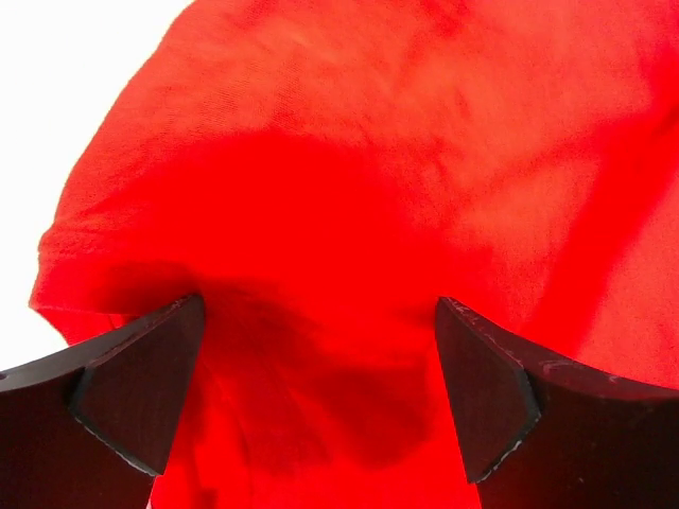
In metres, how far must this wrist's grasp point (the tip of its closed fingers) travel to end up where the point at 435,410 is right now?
0.061

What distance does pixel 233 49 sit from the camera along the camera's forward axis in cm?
13.0

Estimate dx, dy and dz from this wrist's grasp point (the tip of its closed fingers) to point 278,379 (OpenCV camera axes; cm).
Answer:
(-1.4, 2.7, 0.1)

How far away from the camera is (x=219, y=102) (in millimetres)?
129

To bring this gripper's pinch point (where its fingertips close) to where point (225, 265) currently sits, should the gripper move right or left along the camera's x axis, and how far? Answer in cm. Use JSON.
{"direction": "left", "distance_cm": 2.9}

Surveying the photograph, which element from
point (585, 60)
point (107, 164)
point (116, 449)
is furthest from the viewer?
point (585, 60)

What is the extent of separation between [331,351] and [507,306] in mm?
70

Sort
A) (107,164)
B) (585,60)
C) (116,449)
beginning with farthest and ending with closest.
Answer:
1. (585,60)
2. (107,164)
3. (116,449)

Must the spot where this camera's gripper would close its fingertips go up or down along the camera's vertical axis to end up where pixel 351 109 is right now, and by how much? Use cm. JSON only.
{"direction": "up", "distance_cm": 6.6}

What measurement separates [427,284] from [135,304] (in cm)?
10.1

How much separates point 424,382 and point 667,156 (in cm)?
12.7

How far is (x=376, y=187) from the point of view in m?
0.142

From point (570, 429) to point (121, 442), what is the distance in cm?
9.2

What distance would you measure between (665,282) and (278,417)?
0.160m

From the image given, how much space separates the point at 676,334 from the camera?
165 mm

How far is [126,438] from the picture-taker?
97 millimetres

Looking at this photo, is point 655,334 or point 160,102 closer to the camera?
point 160,102

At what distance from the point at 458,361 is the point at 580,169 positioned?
0.311ft

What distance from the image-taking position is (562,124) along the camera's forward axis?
0.154 m

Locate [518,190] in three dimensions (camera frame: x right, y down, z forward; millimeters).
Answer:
(69, -25, 153)

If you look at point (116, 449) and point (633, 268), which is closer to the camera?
point (116, 449)

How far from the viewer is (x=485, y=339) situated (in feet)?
0.326

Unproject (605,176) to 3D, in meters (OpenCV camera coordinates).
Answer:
(0.106, -0.032, 0.160)

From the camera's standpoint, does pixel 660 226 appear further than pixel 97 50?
Yes

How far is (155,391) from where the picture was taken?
11.2cm

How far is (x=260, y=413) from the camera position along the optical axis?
15.0 cm

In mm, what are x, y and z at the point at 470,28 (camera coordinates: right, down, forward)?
(48, -79, 142)
